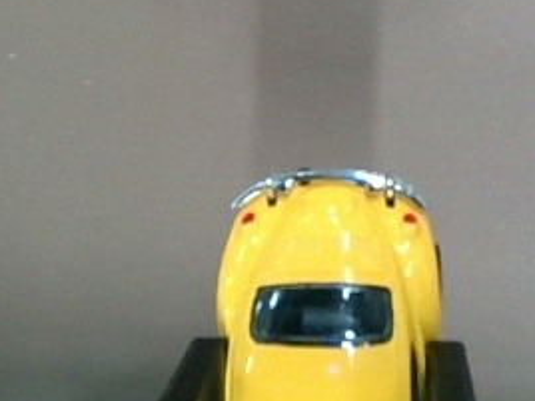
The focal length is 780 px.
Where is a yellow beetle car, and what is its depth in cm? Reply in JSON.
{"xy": [330, 262], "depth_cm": 14.4}
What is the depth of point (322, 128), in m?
0.321
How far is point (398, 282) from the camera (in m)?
0.146
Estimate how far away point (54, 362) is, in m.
0.337
